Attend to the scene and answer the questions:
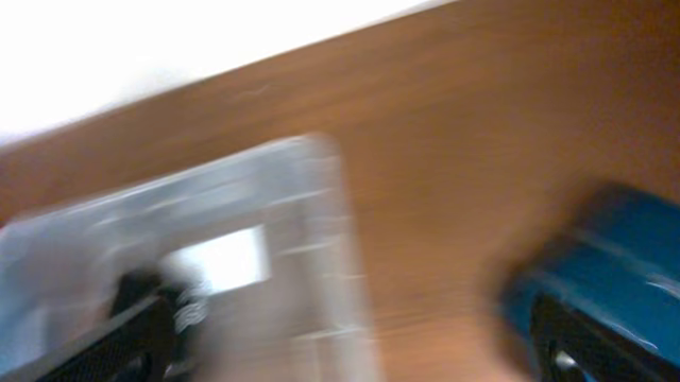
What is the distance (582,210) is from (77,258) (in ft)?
2.088

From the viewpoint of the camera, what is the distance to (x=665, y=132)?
387 mm

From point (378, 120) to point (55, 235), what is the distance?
43.3 cm

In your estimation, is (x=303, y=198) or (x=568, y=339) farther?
(x=303, y=198)

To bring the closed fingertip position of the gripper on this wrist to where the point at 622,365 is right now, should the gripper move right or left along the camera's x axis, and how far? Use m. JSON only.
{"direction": "right", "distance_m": 0.049}

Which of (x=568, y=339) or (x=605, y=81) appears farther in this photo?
(x=605, y=81)

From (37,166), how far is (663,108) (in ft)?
2.934

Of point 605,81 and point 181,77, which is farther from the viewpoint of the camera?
point 181,77

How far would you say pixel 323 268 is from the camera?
42.5cm

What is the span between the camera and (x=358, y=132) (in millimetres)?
465

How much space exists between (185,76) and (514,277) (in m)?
0.542

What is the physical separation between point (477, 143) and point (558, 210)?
0.388ft

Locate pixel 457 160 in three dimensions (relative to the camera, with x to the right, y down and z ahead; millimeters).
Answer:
(150, -36, 428)

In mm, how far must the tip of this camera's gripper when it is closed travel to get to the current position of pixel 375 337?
333

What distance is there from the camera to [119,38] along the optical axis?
18.28 inches

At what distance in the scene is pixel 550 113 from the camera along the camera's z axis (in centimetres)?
41.8

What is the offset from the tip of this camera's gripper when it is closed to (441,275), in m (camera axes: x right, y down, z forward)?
(0.121, 0.064, 0.303)

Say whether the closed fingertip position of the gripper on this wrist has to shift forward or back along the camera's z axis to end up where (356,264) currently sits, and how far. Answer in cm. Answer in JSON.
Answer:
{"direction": "forward", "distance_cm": 32.6}

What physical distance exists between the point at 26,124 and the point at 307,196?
0.536m

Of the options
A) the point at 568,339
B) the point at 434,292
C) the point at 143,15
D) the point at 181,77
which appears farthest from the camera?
the point at 181,77

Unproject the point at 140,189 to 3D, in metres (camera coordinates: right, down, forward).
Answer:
(-0.219, 0.000, 0.383)

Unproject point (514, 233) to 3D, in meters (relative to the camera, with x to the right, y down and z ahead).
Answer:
(0.204, 0.051, 0.393)

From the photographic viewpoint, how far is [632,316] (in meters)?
0.346

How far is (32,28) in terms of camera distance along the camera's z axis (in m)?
0.428

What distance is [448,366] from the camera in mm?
373

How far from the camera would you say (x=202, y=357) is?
16.67 inches

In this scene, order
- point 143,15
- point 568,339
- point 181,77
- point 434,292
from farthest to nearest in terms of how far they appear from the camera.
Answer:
1. point 181,77
2. point 143,15
3. point 434,292
4. point 568,339
